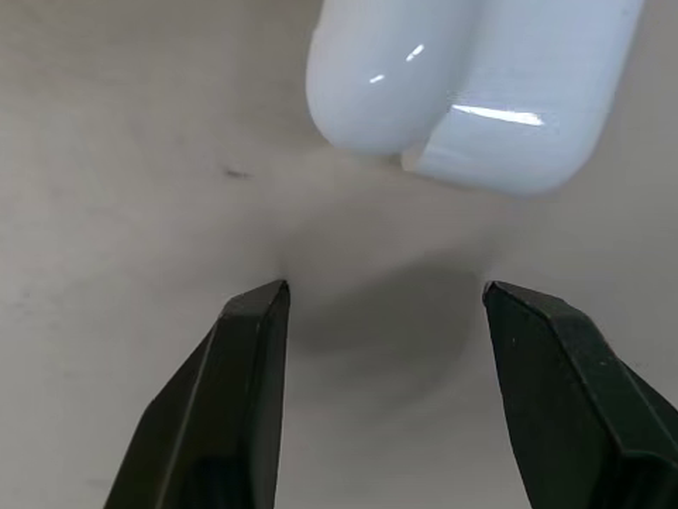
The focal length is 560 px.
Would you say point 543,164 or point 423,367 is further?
point 423,367

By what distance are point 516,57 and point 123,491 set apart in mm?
70

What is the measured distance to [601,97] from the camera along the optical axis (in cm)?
7.4

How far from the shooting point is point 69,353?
99 millimetres

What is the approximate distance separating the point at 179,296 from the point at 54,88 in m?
0.038

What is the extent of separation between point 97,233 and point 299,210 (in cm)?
3.4

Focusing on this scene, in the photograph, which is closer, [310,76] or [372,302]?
[310,76]

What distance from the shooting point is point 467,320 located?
0.105 m

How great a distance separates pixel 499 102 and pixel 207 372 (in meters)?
0.051

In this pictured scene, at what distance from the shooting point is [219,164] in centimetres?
9.1

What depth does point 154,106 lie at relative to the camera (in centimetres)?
8.7

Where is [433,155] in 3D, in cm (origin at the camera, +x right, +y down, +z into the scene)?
(1.3, -1.3, 7.6)

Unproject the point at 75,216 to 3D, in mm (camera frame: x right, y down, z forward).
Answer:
(-44, -6, 92)

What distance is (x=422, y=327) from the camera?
105 millimetres

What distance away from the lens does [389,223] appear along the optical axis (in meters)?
0.098

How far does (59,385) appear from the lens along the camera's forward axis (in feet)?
0.330

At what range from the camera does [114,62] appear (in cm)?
8.4

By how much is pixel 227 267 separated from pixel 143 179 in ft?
0.066

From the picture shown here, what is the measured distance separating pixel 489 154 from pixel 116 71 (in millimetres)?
57

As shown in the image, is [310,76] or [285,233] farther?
[285,233]

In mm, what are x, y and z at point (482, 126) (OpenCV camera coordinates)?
(19, -17, 73)
